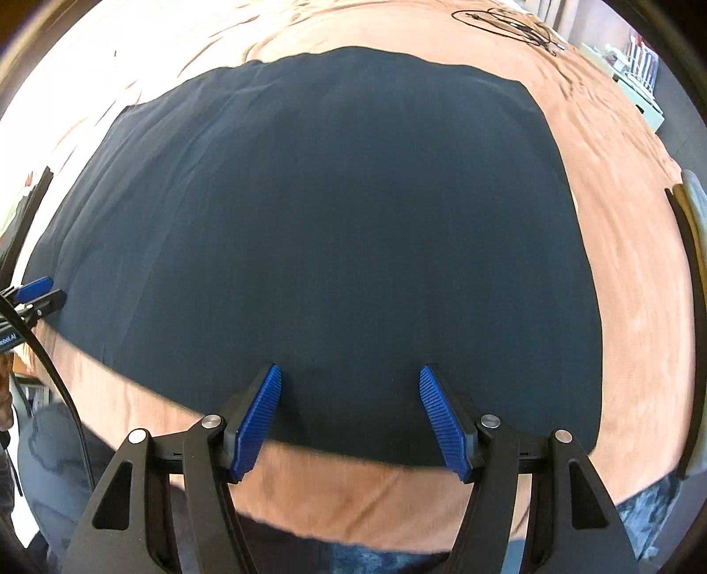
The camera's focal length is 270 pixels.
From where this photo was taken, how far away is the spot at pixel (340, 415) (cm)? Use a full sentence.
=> Along the camera's viewing axis, the spot at pixel (340, 415) is 11.3 cm out.
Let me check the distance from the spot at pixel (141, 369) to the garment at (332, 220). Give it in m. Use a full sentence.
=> The spot at pixel (141, 369) and the garment at (332, 220) are 0.141 m apart.
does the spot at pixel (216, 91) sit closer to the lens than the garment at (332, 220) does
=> no
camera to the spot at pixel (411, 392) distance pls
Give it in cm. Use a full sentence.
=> The camera sees the spot at pixel (411, 392) at a depth of 11.4 cm.
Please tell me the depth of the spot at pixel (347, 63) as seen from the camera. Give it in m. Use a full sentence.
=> The spot at pixel (347, 63) lies at roughly 0.205 m from the camera.
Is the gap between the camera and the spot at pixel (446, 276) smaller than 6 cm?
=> no
